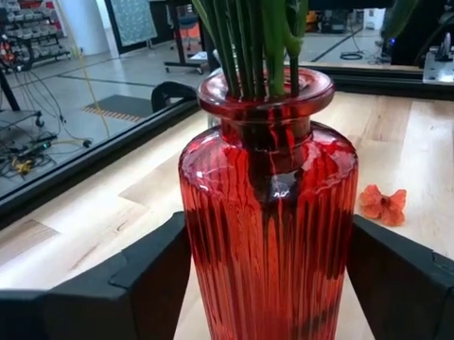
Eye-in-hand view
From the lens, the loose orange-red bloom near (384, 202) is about 22.5 centimeters away.
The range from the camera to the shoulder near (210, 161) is 8.3 centimeters.
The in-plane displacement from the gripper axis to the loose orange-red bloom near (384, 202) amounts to 9.6 centimeters to the right and 4.2 centimeters down.
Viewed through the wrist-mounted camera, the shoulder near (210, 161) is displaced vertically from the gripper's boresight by 3.0 centimeters up.
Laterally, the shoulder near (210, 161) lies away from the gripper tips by 1.8 centimeters to the left.
